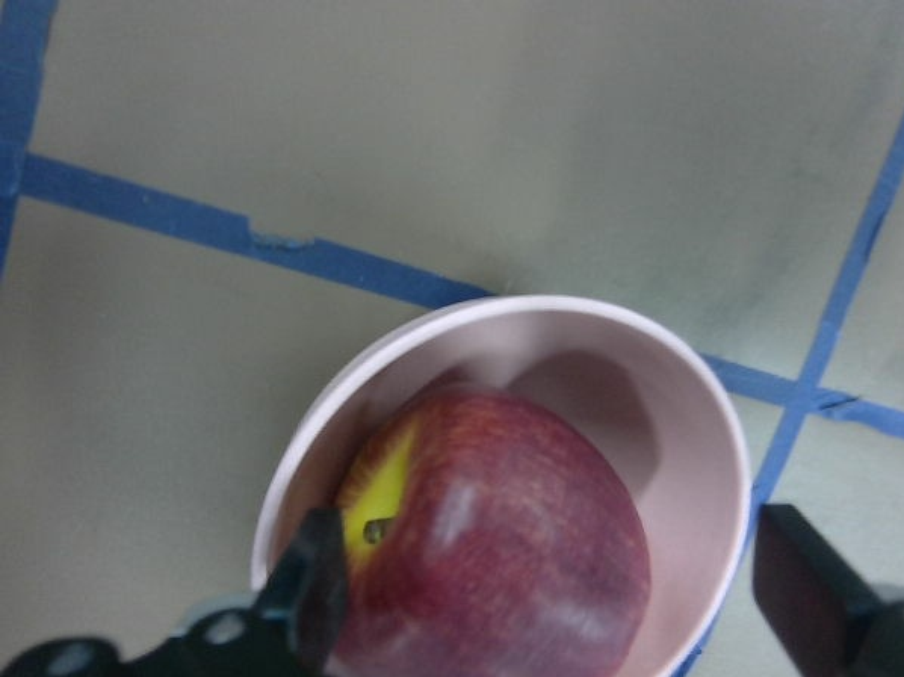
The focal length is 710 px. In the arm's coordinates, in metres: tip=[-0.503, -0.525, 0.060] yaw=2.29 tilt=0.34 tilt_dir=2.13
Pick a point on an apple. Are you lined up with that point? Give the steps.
Apple: at (499, 550)
Where the gripper would land: (546, 531)
Error right in the picture ≈ -0.013 m
Error up in the picture ≈ 0.002 m
Picture right, in the arm's axes = (cos(yaw), sin(yaw)) = (cos(2.29), sin(2.29)) = (-0.659, 0.752)
Picture up, in the arm's axes = (-sin(yaw), cos(yaw)) = (-0.752, -0.659)
Move = error right * picture right + error up * picture up = -0.013 * (-0.659, 0.752) + 0.002 * (-0.752, -0.659) = (0.007, -0.011) m
New position = tip + move = (-0.503, -0.525) + (0.007, -0.011) = (-0.496, -0.536) m
Distance to move = sqrt(0.007^2 + (-0.011)^2) = 0.013 m
Lined up (within 0.02 m)? 0.013 < 0.02, so yes
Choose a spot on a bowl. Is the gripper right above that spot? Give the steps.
Bowl: at (599, 363)
Where the gripper would land: (546, 531)
Error right in the picture ≈ 0.027 m
Error up in the picture ≈ 0.029 m
Picture right, in the arm's axes = (cos(yaw), sin(yaw)) = (cos(2.29), sin(2.29)) = (-0.659, 0.752)
Picture up, in the arm's axes = (-sin(yaw), cos(yaw)) = (-0.752, -0.659)
Move = error right * picture right + error up * picture up = 0.027 * (-0.659, 0.752) + 0.029 * (-0.752, -0.659) = (-0.040, 0.001) m
New position = tip + move = (-0.503, -0.525) + (-0.040, 0.001) = (-0.543, -0.524) m
Distance to move = sqrt((-0.040)^2 + 0.001^2) = 0.040 m
Lined up (within 0.02 m)? 0.040 >= 0.02, so no
